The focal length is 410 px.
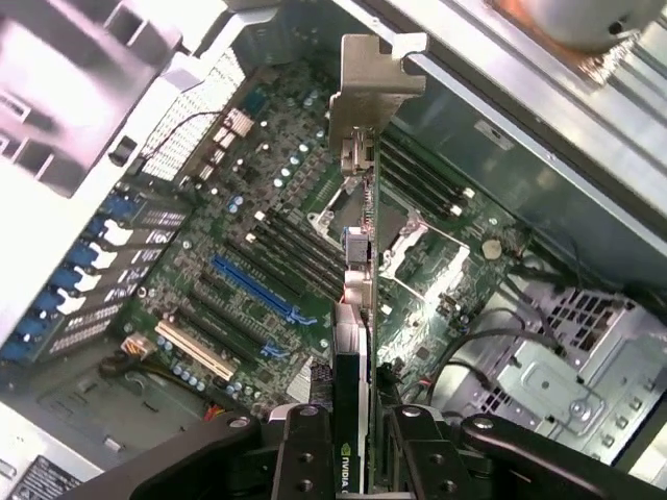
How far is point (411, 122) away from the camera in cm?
37.0

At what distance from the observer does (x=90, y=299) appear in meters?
0.314

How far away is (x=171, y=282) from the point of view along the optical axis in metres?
0.399

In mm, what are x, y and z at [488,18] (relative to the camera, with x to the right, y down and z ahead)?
(160, -243, 417)

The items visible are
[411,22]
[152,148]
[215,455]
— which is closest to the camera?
[215,455]

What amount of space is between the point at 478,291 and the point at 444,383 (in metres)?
0.102

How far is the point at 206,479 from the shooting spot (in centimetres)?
8.9

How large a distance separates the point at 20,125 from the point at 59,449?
0.314 meters

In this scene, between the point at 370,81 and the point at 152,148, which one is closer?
the point at 370,81

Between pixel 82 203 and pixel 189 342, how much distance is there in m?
0.183

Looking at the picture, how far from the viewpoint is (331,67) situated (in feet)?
1.205

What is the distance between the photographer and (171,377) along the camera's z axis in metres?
0.396

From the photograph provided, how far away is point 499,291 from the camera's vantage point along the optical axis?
16.26 inches

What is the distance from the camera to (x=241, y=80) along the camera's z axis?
1.149 ft

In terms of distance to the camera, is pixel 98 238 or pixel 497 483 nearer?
pixel 497 483

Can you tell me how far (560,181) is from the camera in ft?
0.864

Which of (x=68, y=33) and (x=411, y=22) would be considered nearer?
(x=411, y=22)

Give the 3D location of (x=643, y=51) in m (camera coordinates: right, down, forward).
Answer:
(0.321, -0.210, 0.420)

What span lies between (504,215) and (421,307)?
0.123 metres

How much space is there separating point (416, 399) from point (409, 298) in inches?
3.98

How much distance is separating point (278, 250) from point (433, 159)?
17.4 cm

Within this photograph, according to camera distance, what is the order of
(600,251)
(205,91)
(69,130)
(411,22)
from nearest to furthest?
(411,22)
(205,91)
(600,251)
(69,130)

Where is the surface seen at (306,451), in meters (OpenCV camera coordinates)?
(-0.005, 0.042, 0.086)
